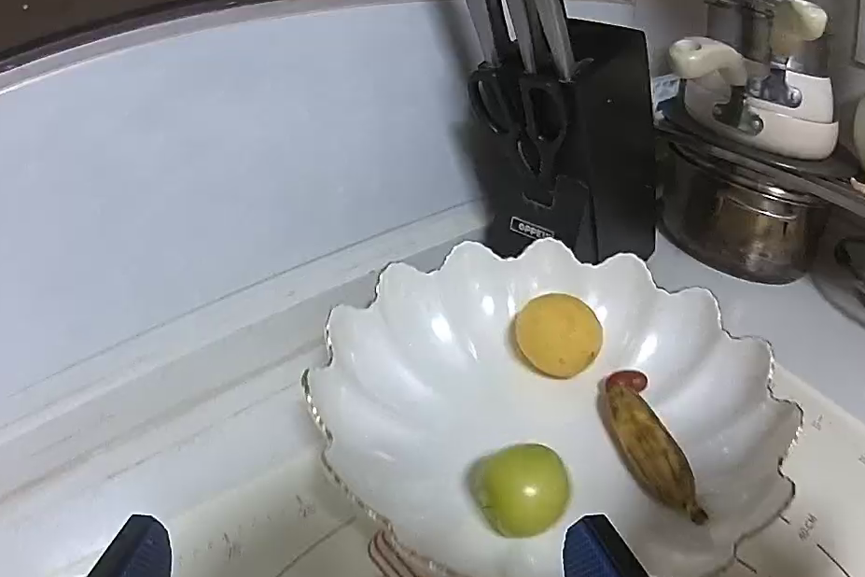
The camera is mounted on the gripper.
Prompt: Of the two sideways gaps around the red date at (626, 380), is the gap to the left border the larger one?
Response: yes

Prompt: If you stood in front of the camera facing into its lens, which hand would be on the side of the spotted small banana at (649, 450): right or left?
Response: left

Prompt: Trimming one side off the image so that the black knife block at (570, 154) stays in, which side goes, the right or left?
Response: left

